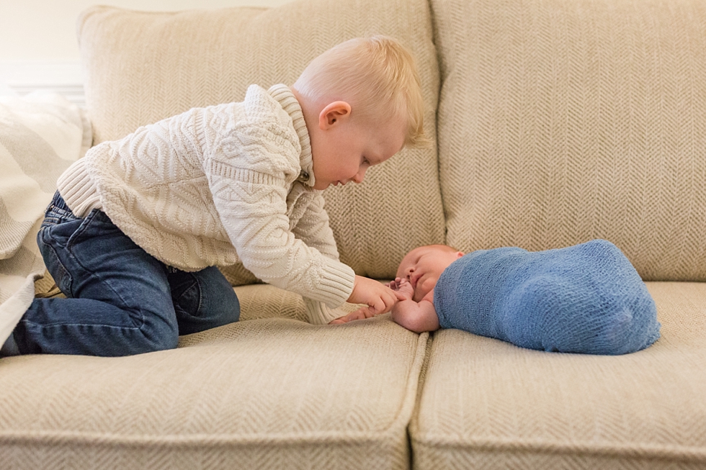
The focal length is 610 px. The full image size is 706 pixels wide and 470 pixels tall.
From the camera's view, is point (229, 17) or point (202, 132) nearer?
point (202, 132)

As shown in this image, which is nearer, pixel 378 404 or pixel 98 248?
pixel 378 404

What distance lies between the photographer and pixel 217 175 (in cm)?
101

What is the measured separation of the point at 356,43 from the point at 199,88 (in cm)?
48

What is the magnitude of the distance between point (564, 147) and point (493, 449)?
84 cm

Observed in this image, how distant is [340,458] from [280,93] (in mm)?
634

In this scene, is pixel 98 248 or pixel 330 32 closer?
pixel 98 248

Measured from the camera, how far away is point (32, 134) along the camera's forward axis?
129 centimetres

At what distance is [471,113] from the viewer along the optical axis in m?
1.39

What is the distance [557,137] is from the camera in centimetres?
134

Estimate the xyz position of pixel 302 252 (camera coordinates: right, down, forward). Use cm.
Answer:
(-9, 3, 104)

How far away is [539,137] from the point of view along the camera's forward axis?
1.35 m

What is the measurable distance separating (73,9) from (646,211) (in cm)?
174

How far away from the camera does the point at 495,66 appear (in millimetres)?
1400

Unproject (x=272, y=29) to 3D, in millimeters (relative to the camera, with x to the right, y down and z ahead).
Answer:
(-190, -488, 1437)

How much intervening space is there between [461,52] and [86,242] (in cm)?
93

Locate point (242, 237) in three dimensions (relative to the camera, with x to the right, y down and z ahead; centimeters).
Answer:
(-18, 0, 100)

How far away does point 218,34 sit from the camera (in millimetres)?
1447

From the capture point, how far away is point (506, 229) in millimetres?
1341

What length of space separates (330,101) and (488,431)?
61 cm

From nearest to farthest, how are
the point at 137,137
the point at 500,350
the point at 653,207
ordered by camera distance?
1. the point at 500,350
2. the point at 137,137
3. the point at 653,207

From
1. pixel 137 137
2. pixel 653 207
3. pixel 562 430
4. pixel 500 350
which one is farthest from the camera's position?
pixel 653 207

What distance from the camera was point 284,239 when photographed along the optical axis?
1.02 m
